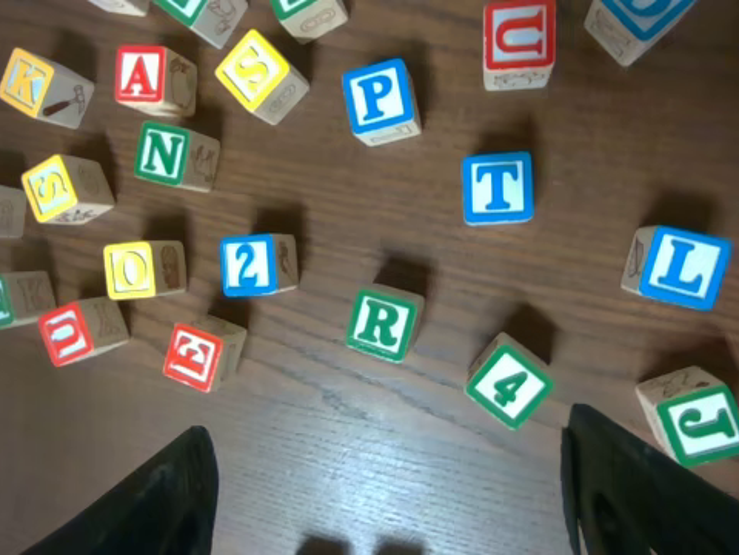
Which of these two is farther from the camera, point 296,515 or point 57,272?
point 57,272

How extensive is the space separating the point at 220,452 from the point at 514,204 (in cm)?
21.9

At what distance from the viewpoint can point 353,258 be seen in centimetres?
27.1

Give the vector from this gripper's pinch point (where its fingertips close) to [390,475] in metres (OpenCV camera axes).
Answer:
(0.011, 0.074, 0.179)

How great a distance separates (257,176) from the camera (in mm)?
280

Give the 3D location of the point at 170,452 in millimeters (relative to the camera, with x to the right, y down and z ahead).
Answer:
(-32, 28, 81)

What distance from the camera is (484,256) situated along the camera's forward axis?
0.25 meters

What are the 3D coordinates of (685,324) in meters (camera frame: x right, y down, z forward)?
(0.151, 0.022, 0.234)

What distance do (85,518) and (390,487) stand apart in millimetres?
232

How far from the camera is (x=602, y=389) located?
0.24 m

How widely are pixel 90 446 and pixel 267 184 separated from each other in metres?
0.20

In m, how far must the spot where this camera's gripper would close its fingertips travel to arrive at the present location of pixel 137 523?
0.04

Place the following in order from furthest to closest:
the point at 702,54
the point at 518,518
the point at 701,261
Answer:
the point at 518,518 → the point at 702,54 → the point at 701,261

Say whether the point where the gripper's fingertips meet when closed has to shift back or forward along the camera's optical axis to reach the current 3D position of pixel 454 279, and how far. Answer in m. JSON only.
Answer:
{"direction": "forward", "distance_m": 0.164}

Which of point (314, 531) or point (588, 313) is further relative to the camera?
point (314, 531)

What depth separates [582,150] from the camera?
240 mm

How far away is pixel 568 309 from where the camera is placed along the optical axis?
246 millimetres

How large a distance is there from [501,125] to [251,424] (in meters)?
0.21

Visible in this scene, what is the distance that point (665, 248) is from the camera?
0.21 meters

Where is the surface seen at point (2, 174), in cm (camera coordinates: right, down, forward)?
(-23.7, -6.6, 32.2)

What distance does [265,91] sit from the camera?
24.5 cm

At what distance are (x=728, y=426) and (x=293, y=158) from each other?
24.1cm

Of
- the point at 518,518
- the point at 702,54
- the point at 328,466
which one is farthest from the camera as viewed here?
the point at 328,466

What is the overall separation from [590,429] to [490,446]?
0.19 m

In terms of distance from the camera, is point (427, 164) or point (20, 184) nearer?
point (427, 164)

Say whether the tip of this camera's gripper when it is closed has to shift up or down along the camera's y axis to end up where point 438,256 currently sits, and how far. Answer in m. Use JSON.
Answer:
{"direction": "up", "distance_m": 0.045}

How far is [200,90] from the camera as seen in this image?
0.28 m
